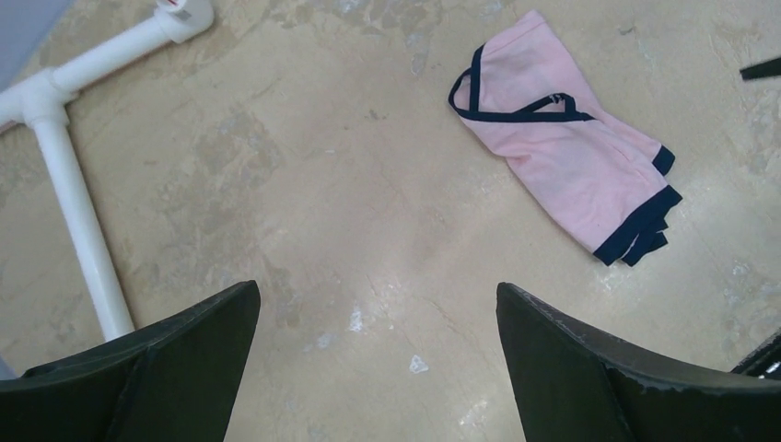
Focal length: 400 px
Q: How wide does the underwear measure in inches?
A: 3.4 in.
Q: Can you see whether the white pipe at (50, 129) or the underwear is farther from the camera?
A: The white pipe.
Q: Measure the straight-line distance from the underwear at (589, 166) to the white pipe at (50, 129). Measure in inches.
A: 20.3 in.
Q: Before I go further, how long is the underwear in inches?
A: 8.7 in.
